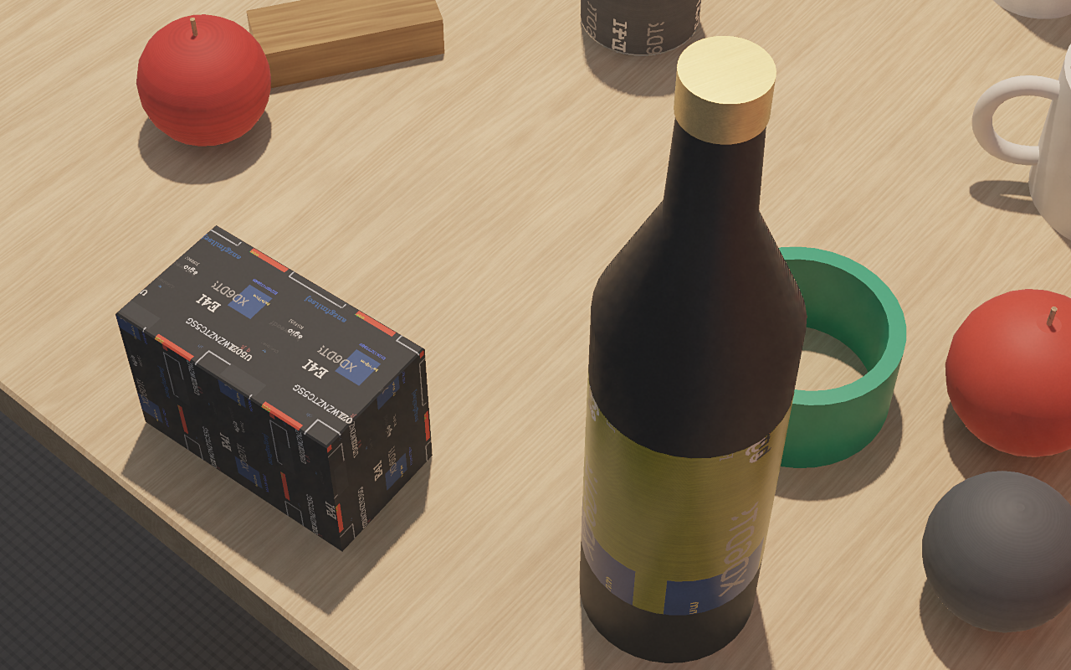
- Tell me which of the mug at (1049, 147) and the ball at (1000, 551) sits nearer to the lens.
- the ball
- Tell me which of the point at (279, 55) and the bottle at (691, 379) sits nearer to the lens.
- the bottle at (691, 379)
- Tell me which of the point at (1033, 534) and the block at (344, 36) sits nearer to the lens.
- the point at (1033, 534)
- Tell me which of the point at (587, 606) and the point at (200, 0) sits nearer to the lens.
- the point at (587, 606)
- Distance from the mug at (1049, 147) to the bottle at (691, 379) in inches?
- 14 inches
